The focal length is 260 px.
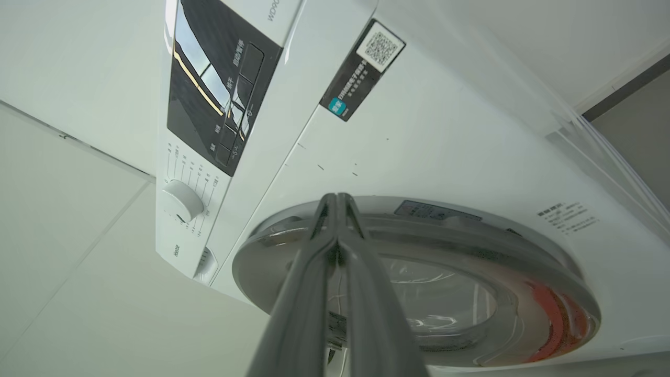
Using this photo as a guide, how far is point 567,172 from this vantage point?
19.6 centimetres

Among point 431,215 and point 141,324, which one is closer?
point 431,215

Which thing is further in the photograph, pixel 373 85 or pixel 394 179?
pixel 394 179

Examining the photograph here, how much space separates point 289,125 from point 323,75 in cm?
5.4

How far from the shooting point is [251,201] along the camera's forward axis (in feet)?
0.986

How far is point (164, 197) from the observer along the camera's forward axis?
331mm

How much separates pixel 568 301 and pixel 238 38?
0.381 meters

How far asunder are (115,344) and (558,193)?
1.418 m

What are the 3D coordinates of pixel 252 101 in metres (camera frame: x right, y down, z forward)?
(-0.067, -0.070, 0.216)

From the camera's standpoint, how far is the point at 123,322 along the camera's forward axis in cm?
100.9

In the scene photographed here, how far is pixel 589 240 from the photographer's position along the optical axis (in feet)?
0.777

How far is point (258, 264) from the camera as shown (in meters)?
0.346

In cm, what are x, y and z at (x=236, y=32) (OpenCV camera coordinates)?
(-6.9, -11.2, 18.7)

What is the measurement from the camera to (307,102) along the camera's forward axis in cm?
20.4

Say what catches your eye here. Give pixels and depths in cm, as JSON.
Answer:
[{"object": "washing machine door", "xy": [523, 267], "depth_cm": 22.3}]

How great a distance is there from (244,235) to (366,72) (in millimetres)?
264

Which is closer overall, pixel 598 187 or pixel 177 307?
pixel 598 187

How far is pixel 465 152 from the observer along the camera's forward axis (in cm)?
20.4
